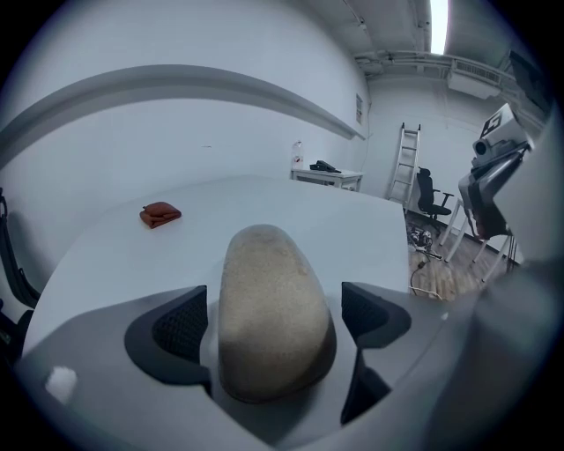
What distance separates the point at column 216, row 166 from the camera, in m? Return JSON.
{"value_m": 0.787}
From the viewpoint of this shot, is the point at column 262, row 120 under 0.4 metres away? Return JSON.
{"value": false}
Between the point at column 296, row 108 and the point at column 387, row 131, how far is it, in m? Return JSON.
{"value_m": 2.215}
Between the point at column 216, row 166 and the point at column 262, row 120, what's the distance, in m? Return JSON.
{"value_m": 0.520}
What is the depth value of the point at column 334, row 158, in m? Return JSON.
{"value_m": 1.731}
Could you work out the distance between the point at column 334, row 158 and the point at column 382, row 194, in m? Return JSON.
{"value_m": 1.554}
the camera and the point at column 296, row 108 less than 0.46 metres apart? Return JSON.
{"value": false}
Is the camera closer to the point at column 371, row 200 than to the point at column 387, row 131? Return JSON.
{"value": true}
